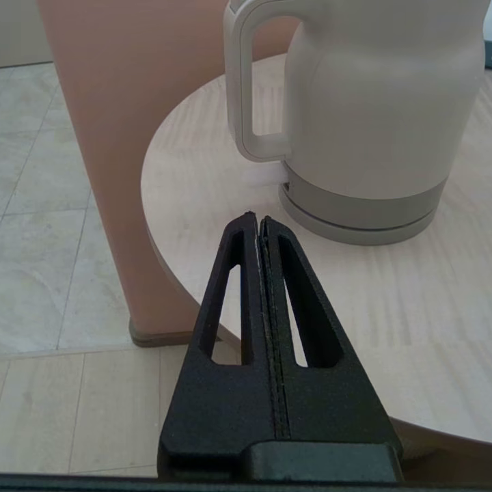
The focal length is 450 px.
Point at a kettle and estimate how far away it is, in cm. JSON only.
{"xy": [386, 55], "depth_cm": 28.3}
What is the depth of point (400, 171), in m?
0.332
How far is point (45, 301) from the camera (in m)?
1.337
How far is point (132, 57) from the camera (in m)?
0.692
